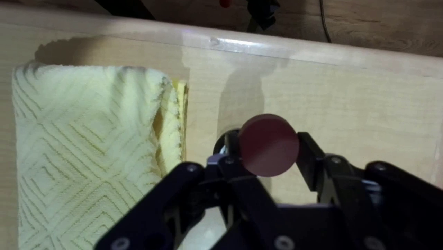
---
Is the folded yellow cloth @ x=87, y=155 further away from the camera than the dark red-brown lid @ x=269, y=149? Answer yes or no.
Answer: yes
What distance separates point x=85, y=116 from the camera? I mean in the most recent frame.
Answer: 22.6 cm
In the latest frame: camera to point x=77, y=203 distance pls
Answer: 24.1 cm
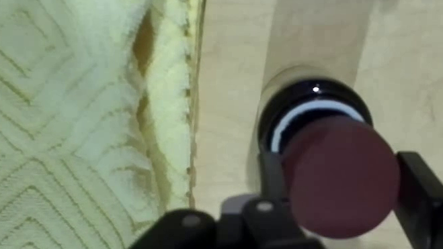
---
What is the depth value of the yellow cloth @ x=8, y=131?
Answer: 23.1 cm
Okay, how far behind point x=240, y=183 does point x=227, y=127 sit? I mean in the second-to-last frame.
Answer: 17.5 cm
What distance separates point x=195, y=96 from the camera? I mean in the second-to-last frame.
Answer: 27.3 cm
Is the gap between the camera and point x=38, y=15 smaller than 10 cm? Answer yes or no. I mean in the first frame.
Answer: no
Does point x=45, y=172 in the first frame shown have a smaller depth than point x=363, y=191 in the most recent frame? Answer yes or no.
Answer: no
